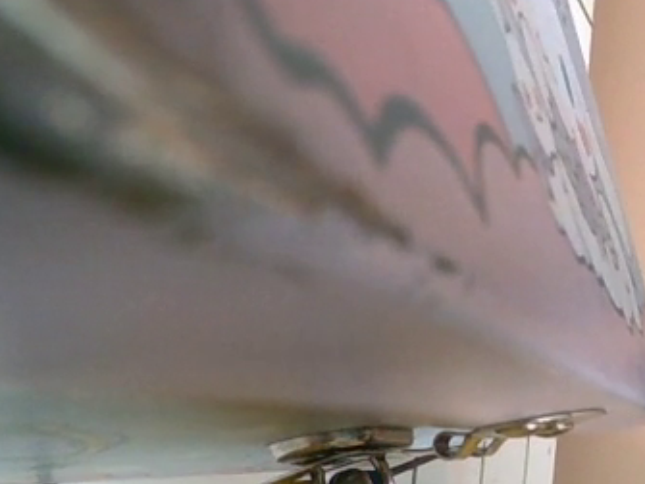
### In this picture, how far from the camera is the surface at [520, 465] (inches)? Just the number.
19.1

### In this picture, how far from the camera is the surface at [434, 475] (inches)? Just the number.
13.6

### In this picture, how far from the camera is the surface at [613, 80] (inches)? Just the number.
25.2

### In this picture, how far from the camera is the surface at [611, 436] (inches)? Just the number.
23.9

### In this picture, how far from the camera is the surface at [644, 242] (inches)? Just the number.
24.2

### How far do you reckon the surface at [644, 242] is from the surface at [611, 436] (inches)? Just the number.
6.3

